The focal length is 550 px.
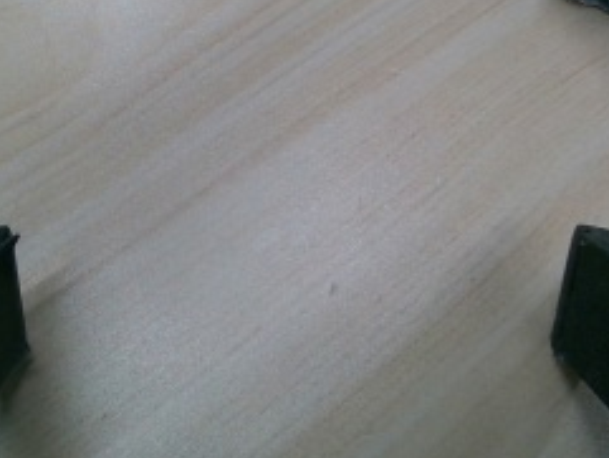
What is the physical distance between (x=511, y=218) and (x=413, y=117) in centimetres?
2.9

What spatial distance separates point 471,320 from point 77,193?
0.079 meters

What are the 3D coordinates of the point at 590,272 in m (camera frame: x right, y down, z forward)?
(0.040, 0.006, 0.083)

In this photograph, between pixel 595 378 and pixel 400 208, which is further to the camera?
pixel 400 208

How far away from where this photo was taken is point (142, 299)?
0.320 feet

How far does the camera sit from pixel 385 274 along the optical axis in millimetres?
106

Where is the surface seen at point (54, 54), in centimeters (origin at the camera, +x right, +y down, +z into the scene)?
(-5.8, -4.0, 11.9)

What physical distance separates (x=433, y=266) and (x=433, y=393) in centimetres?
2.3

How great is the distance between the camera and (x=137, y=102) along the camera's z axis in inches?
4.55

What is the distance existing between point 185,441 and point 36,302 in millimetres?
37

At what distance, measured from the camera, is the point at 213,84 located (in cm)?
12.0

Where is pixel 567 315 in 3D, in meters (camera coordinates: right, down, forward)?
(0.042, 0.014, 0.095)

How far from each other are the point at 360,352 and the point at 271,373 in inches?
0.63

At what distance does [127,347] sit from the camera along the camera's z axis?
3.69 inches

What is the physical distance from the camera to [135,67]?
12.0cm

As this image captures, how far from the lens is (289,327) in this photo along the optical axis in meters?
0.099

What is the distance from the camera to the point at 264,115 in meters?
0.118

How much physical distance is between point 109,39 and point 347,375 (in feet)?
0.298

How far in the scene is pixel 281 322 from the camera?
0.099 meters

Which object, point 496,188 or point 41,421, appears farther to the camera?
point 496,188
